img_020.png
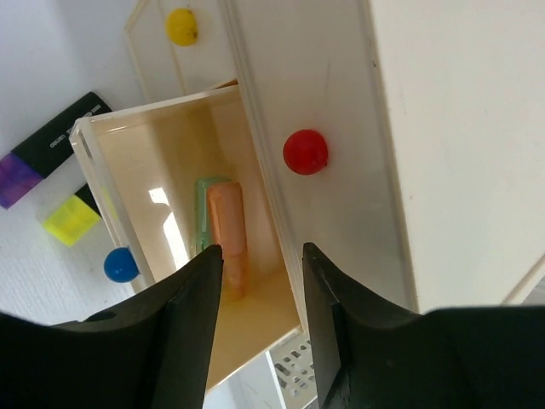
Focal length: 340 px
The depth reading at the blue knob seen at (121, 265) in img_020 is 177 millimetres.
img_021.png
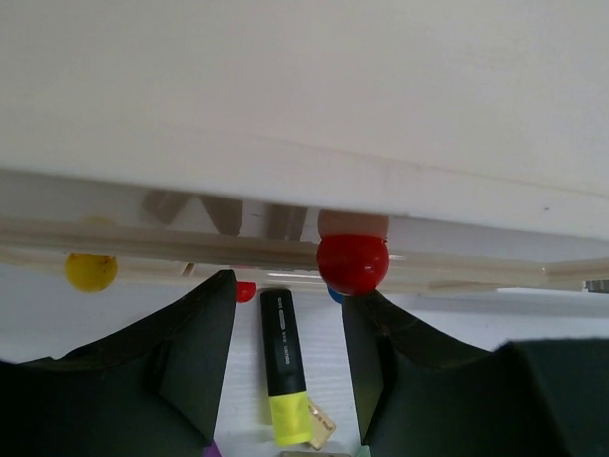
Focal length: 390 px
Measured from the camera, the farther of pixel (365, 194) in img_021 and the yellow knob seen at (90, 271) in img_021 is the yellow knob seen at (90, 271) in img_021.
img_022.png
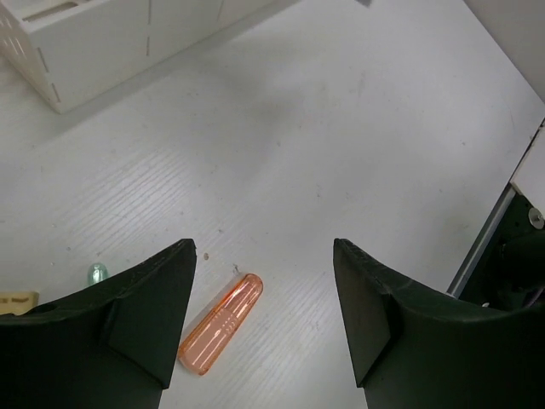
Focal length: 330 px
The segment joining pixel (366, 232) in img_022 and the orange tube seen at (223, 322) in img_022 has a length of 169 millimetres.
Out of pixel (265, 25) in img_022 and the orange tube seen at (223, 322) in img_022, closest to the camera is the orange tube seen at (223, 322) in img_022.
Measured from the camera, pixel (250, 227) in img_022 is 291 millimetres away.
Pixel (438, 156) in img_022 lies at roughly 407 millimetres from the camera.
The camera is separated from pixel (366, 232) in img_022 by 338 millimetres.
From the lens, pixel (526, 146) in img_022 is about 486 millimetres away.
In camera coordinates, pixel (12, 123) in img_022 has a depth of 241 millimetres.
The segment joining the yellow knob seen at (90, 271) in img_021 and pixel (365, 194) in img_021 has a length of 129 millimetres.
